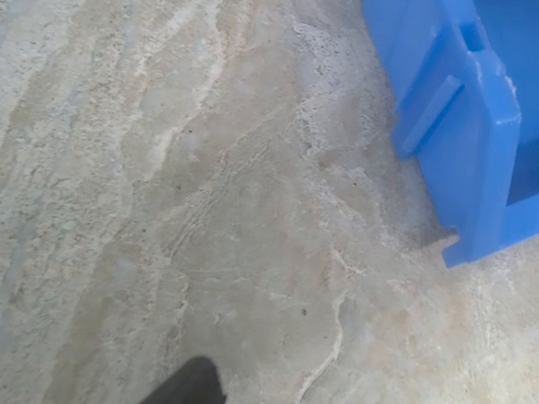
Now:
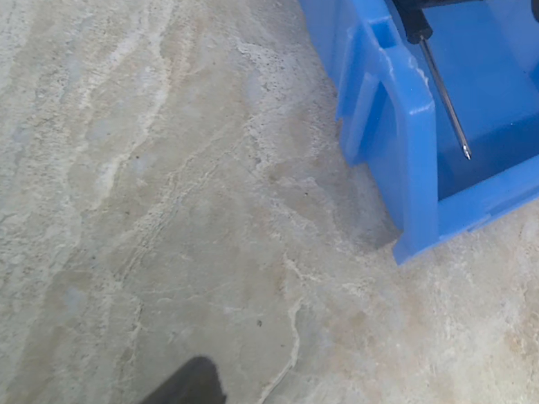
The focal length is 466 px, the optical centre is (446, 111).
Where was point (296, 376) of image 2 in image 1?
[338, 370]
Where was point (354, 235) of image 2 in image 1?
[400, 231]
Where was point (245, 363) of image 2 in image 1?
[289, 352]
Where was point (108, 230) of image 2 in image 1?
[159, 204]
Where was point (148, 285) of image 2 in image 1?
[196, 263]
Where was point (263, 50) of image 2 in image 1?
[318, 32]
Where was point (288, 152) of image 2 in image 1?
[339, 140]
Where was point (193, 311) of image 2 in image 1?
[239, 294]
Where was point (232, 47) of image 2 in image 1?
[287, 26]
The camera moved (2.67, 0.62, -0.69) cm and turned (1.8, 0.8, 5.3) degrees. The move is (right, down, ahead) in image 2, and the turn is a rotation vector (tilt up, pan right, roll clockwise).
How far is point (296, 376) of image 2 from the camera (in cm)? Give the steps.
Same point in image 1: (338, 370)
Lens distortion: small, but non-square pixels can throw off triangulation
Depth ≈ 21.0 cm
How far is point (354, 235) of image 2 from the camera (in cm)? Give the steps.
Same point in image 1: (400, 231)
Lens distortion: small, but non-square pixels can throw off triangulation
Depth ≈ 24.2 cm
